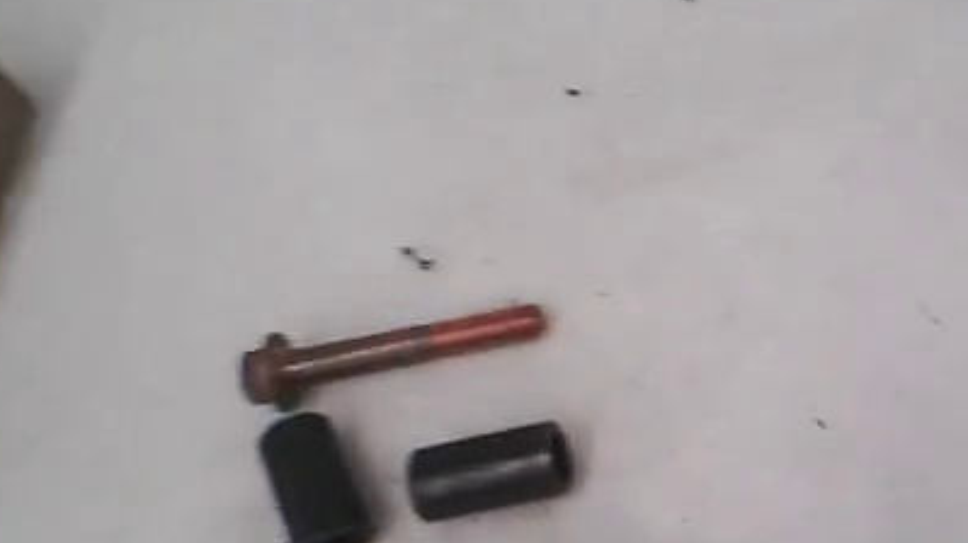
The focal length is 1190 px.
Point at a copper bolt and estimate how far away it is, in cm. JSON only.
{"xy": [277, 372], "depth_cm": 28.9}
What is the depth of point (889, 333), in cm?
27.6
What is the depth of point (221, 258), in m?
0.33
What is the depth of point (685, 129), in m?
0.31
